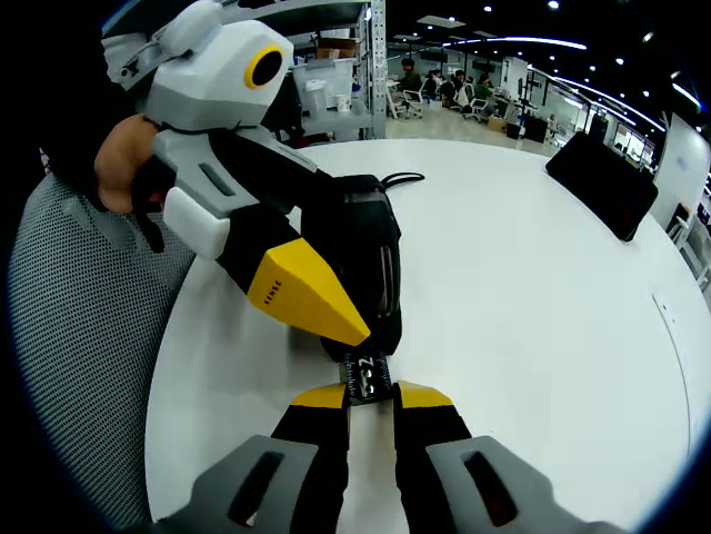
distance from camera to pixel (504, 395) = 111mm
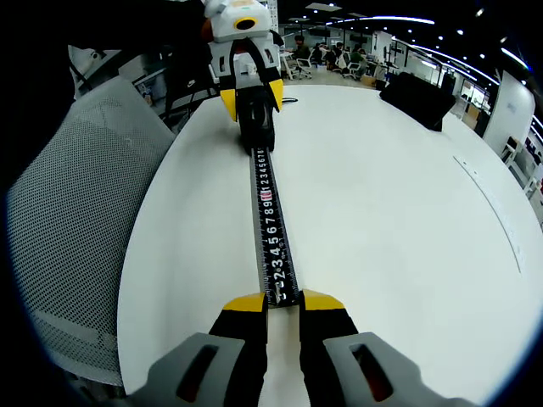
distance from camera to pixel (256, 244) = 152mm
